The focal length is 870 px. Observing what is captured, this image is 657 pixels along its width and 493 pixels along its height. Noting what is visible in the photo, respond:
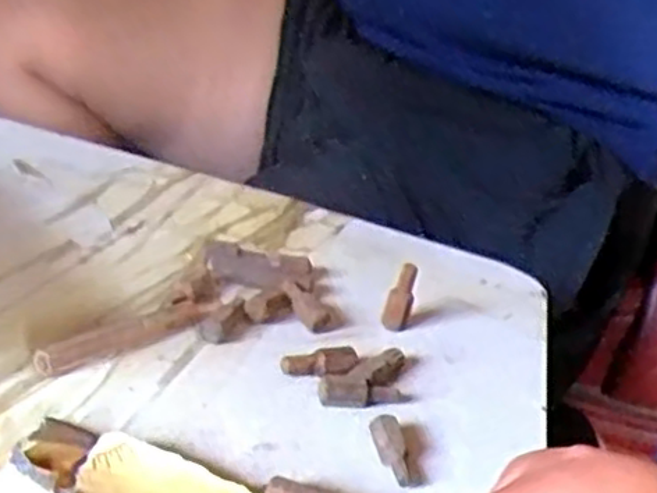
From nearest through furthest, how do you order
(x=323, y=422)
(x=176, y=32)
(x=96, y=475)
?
(x=96, y=475)
(x=323, y=422)
(x=176, y=32)

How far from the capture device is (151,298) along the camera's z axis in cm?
35.6

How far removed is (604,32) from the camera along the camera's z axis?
0.712 m

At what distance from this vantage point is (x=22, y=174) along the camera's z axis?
44.9 centimetres

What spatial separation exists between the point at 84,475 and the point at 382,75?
0.533 m

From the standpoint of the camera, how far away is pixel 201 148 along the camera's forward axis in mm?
817

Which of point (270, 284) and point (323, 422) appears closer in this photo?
point (323, 422)

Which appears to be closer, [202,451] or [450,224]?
[202,451]

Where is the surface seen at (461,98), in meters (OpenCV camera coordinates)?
(0.108, -0.120, 0.704)

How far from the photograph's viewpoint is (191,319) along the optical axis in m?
0.338

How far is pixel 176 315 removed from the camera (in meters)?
0.335

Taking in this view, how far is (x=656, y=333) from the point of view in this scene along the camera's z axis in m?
0.857

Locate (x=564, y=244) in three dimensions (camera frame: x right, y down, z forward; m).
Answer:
(0.186, -0.002, 0.684)

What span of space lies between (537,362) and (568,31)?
413mm

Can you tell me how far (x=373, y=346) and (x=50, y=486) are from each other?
158mm

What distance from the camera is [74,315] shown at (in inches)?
13.27

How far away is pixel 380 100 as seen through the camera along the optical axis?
2.361ft

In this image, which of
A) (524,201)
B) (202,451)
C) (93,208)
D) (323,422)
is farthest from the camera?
(524,201)

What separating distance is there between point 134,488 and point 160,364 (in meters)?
0.073

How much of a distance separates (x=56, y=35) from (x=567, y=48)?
0.415 m

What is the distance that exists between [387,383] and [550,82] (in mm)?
449

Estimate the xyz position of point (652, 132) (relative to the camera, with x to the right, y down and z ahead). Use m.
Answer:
(0.267, -0.093, 0.717)

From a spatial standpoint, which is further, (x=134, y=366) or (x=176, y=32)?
(x=176, y=32)
